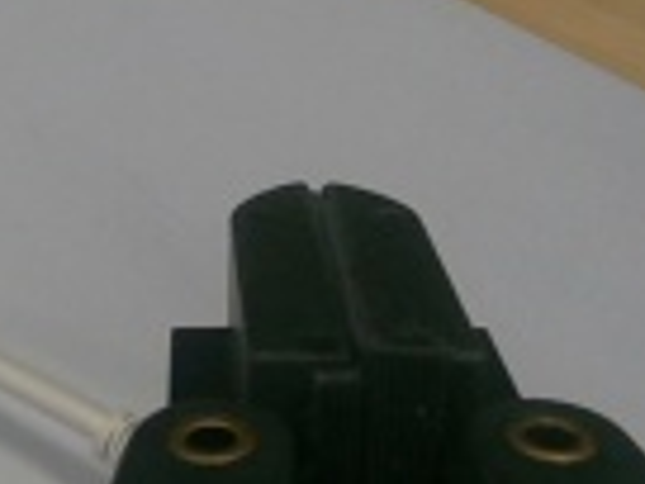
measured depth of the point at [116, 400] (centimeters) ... 25.0
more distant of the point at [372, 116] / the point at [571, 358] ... point at [372, 116]
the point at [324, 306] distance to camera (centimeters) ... 8.6
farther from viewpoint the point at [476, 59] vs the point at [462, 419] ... point at [476, 59]
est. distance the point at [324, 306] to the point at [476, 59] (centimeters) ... 25.1
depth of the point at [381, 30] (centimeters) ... 33.1
